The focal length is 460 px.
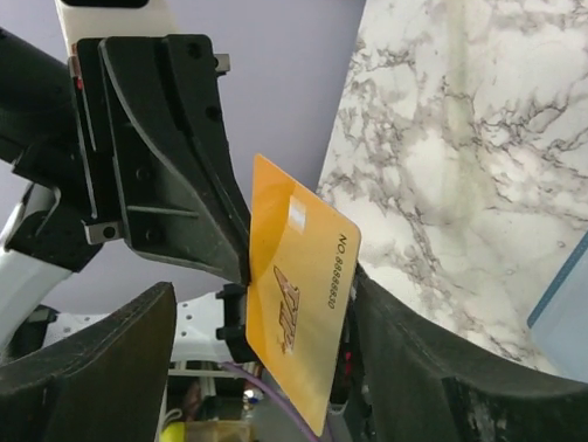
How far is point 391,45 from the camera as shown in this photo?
0.524 metres

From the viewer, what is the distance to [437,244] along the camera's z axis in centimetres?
39.6

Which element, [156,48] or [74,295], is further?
[74,295]

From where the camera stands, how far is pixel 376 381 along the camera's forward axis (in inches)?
4.12

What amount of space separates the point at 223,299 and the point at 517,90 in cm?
33.3

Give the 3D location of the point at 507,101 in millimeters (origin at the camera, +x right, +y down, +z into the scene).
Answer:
(155, -87, 335)

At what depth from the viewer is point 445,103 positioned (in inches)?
16.09

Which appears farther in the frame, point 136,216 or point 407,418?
point 136,216

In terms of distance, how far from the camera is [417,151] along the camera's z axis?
1.460ft

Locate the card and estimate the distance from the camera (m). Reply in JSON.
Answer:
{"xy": [298, 290], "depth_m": 0.144}

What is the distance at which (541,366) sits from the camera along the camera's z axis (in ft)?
0.915

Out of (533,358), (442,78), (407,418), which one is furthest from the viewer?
(442,78)

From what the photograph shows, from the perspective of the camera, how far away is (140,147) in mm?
212

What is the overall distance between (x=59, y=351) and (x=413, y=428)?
0.067 meters

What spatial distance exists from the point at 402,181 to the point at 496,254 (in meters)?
0.155

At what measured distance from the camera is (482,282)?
0.338 metres

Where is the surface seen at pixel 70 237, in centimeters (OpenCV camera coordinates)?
(-15.9, 1.2, 32.1)

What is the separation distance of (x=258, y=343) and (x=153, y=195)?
0.088 meters
